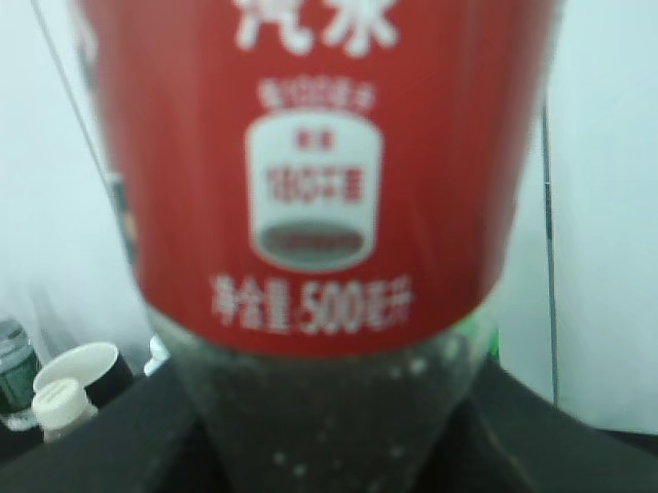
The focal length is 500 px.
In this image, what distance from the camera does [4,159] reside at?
2.047ft

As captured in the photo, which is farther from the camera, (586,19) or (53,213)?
(53,213)

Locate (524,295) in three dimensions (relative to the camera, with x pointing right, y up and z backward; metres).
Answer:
(0.177, -0.062, -0.464)

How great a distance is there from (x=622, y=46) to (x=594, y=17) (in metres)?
0.029

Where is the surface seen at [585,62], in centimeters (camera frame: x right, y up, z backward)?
(18.5, 12.1, -37.1)

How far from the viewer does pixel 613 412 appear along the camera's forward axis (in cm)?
48.7

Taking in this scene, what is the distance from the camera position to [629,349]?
457 millimetres

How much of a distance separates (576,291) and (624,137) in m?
0.141

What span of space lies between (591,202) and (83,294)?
62.9 centimetres

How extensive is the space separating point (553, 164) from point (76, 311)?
64.4 cm

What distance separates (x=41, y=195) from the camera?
0.633 meters

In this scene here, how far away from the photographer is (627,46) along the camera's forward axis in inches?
14.02

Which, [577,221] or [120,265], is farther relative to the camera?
[120,265]

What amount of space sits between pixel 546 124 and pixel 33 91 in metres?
0.530

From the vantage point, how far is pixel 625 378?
470 mm

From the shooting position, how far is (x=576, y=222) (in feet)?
1.384

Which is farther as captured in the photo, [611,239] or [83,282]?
[83,282]

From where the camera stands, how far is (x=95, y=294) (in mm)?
689

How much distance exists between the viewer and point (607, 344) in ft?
1.513

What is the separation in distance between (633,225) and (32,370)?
2.057 feet

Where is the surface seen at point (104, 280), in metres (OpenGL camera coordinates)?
(-0.300, -0.070, -0.671)
